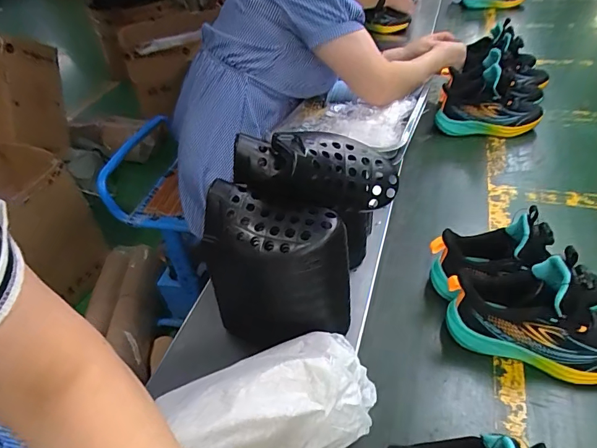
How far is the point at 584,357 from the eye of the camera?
1.505 ft

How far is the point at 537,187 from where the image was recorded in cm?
73.5

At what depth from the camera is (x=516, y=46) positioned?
2.980 ft

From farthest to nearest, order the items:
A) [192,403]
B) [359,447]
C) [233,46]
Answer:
[233,46]
[359,447]
[192,403]

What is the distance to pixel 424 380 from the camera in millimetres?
498

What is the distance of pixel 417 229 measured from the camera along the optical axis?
0.697 meters

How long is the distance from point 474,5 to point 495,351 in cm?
115.9

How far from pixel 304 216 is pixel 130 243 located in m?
1.188

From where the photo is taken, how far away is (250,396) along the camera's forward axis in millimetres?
368

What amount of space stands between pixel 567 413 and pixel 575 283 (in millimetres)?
144

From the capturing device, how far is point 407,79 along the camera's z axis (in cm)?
83.6

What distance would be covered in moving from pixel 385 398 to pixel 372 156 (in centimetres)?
27.9

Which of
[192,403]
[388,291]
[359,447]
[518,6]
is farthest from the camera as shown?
[518,6]

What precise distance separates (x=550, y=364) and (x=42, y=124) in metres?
1.885

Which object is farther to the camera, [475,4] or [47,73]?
[47,73]

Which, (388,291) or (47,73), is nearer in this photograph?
(388,291)

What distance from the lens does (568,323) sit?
0.455m

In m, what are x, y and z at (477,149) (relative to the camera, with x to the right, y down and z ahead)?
(0.356, -0.148, 0.840)

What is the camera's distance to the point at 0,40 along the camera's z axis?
4.968 feet

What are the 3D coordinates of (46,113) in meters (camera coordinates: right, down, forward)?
(-1.037, -0.454, 1.731)

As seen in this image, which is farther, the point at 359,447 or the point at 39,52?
the point at 39,52

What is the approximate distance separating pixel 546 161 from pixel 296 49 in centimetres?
50.4

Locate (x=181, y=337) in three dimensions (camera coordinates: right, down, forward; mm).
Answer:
(-150, 145, 539)
